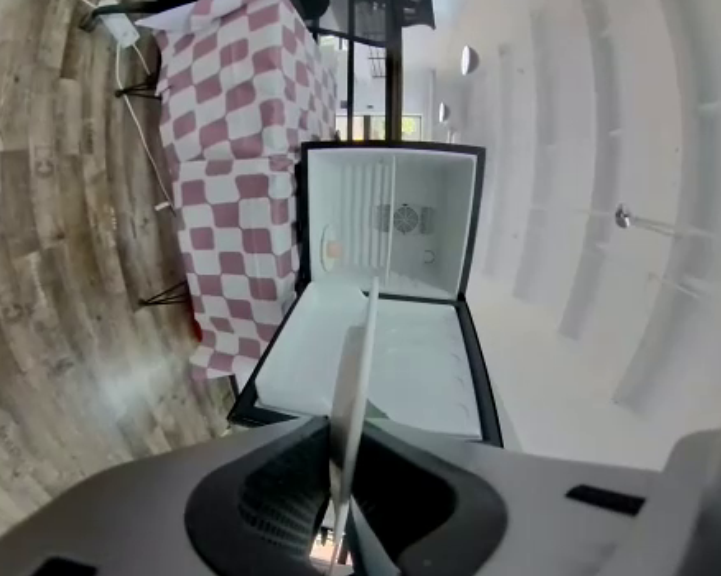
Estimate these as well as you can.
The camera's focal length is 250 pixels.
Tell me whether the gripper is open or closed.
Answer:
The gripper looks closed on a thin, pale object.
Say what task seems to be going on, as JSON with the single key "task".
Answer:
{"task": "moving a thin, flat white object into or out of an open mini fridge"}
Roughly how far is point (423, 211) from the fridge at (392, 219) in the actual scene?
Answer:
10.6 cm
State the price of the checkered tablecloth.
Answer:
Can't tell from the photo.
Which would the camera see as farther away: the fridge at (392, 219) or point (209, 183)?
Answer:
The fridge at (392, 219)
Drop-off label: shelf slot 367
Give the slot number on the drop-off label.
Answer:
The drop-off label says shelf slot 367.
